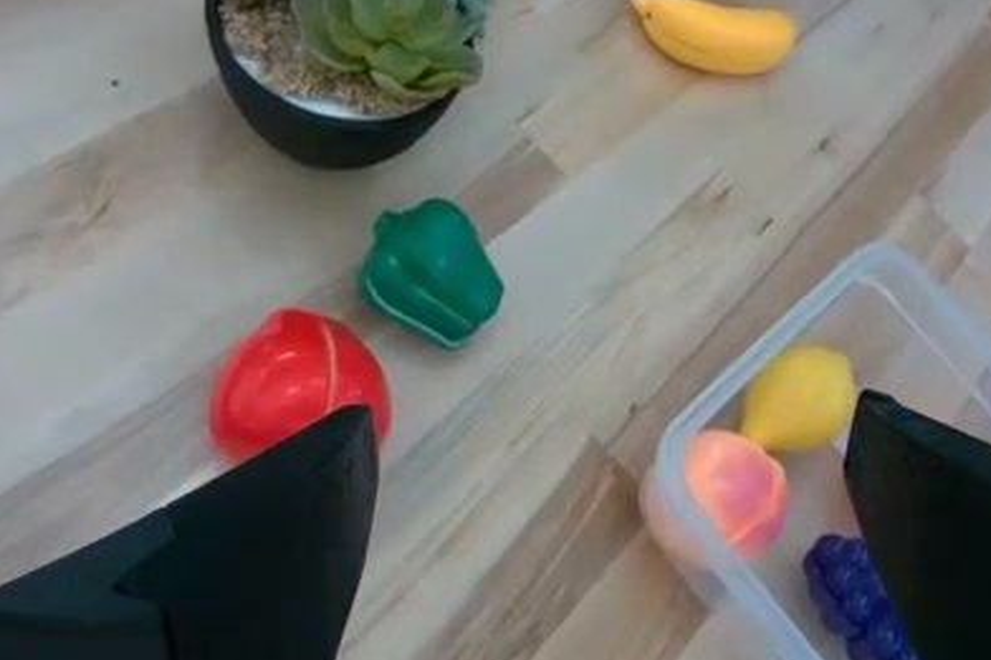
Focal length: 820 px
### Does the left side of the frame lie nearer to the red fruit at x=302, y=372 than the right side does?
yes

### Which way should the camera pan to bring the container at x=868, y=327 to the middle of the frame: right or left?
right

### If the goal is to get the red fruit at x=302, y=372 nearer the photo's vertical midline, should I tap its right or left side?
left

